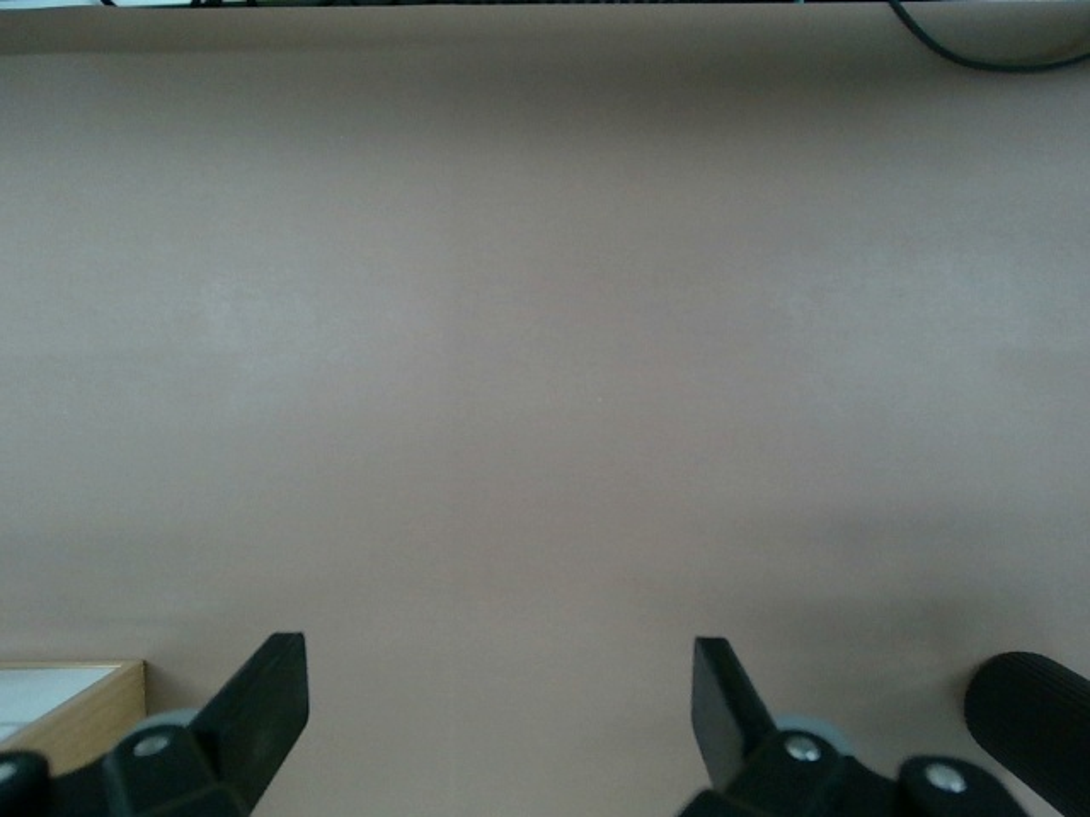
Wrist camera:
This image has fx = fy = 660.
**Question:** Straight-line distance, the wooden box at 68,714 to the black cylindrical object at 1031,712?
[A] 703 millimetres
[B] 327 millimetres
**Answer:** A

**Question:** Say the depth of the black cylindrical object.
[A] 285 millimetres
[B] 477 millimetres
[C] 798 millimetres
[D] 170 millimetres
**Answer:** B

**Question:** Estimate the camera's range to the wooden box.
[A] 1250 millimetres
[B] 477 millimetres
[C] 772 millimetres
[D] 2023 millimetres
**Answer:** B

